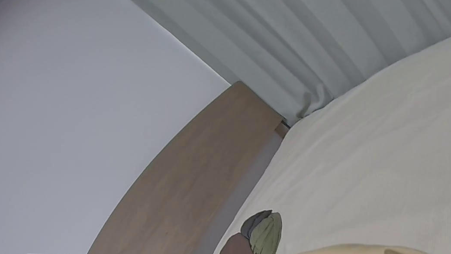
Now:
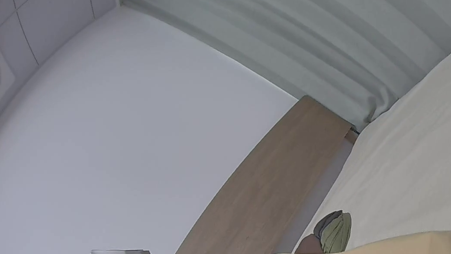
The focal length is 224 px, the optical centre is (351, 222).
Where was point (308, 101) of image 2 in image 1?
[241, 87]
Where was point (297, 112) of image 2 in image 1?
[228, 98]
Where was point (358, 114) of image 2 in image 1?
[291, 108]
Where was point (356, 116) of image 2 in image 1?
[289, 110]
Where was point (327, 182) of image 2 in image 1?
[253, 175]
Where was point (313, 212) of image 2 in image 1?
[237, 209]
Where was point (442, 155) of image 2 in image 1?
[377, 168]
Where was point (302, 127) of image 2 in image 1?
[231, 115]
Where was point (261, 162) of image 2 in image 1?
[184, 150]
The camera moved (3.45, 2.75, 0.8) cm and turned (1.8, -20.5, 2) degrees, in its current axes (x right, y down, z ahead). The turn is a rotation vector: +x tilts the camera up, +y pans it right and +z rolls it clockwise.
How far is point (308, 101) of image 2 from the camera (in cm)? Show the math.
Match in image 1: (241, 87)
Lens distortion: too large to triangulate
Depth ≈ 137.9 cm
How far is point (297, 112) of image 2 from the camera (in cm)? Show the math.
Match in image 1: (228, 98)
Lens distortion: too large to triangulate
Depth ≈ 132.8 cm
